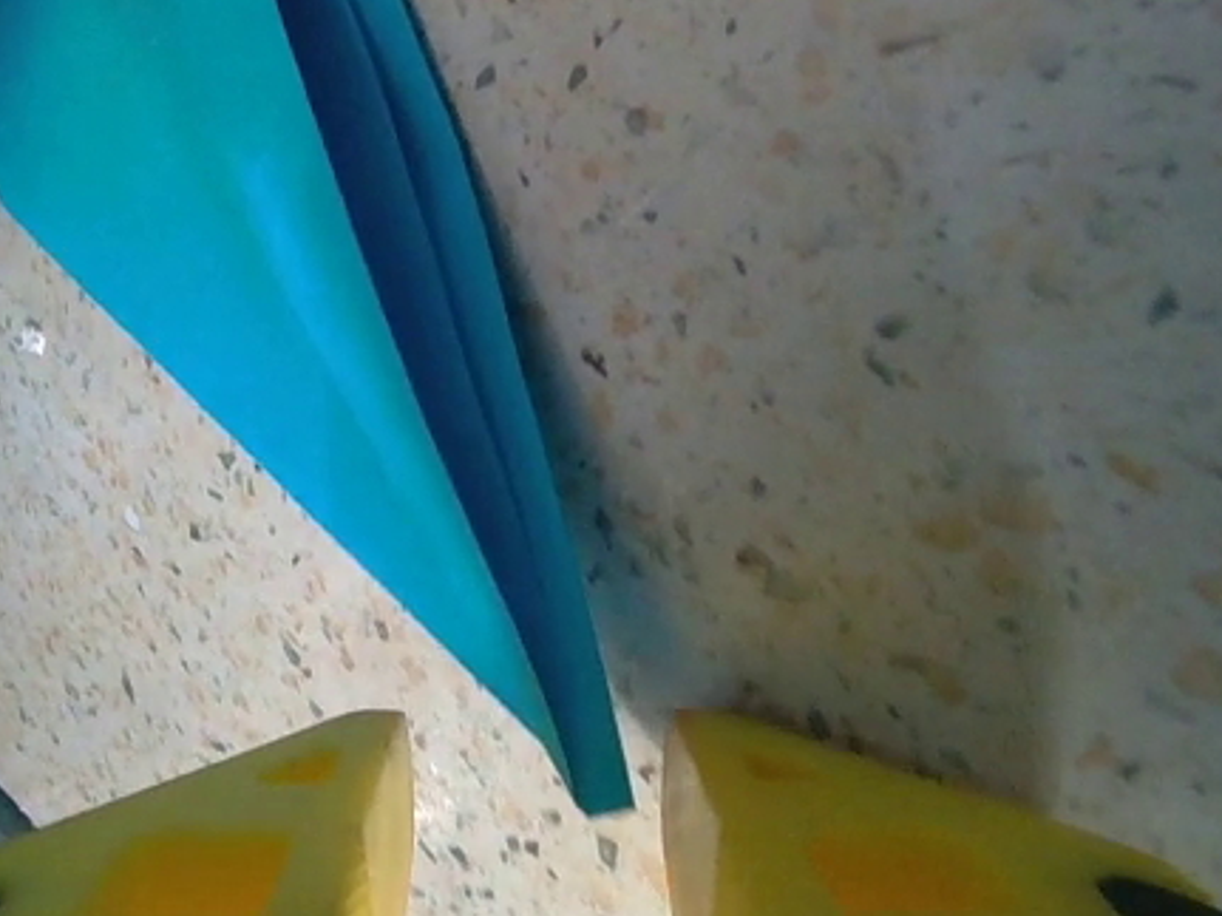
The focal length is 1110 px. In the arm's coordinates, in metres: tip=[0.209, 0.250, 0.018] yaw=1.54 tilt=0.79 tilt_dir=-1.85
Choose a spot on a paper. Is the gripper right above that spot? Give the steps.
Paper: at (248, 205)
Spot straight below the gripper: (571, 744)
Gap right in the image ≈ -0.043 m
Gap up in the image ≈ 0.043 m
Image right, in the arm's axes = (cos(yaw), sin(yaw)) = (cos(1.54), sin(1.54)) = (0.031, 1.000)
Image up, in the arm's axes = (-sin(yaw), cos(yaw)) = (-1.000, 0.031)
Move = gap right × image right + gap up × image up = -0.043 × (0.031, 1.000) + 0.043 × (-1.000, 0.031) = (-0.044, -0.042) m
New position = tip + move = (0.209, 0.250) + (-0.044, -0.042) = (0.165, 0.208) m
Length of the move = √((-0.044)² + (-0.042)²) = 0.061 m
Lined up (within 0.02 m)? 0.061 ≥ 0.02, so no
